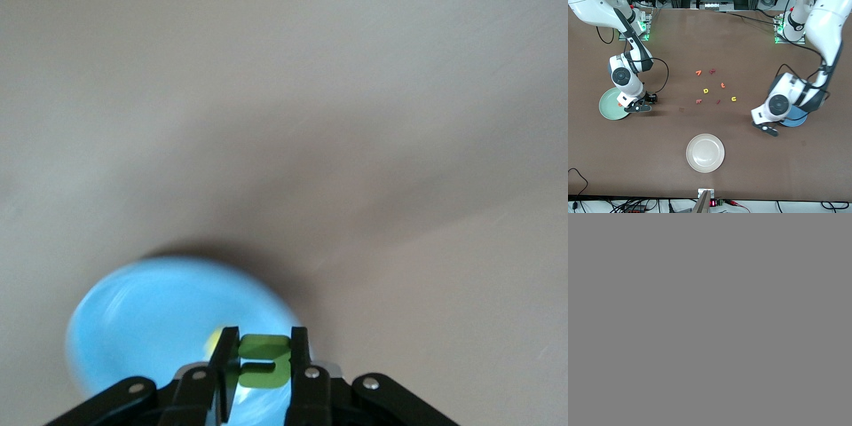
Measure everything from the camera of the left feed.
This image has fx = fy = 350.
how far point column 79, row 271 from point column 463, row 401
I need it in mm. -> roughly 348 mm
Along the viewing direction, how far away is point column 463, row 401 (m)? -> That's 0.299 m.
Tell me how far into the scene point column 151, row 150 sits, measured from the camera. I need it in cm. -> Depth: 23.9 cm.
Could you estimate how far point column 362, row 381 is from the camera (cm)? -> I'd estimate 10.9 cm.
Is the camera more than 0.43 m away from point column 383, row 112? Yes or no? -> No.
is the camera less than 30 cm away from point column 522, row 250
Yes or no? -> Yes.
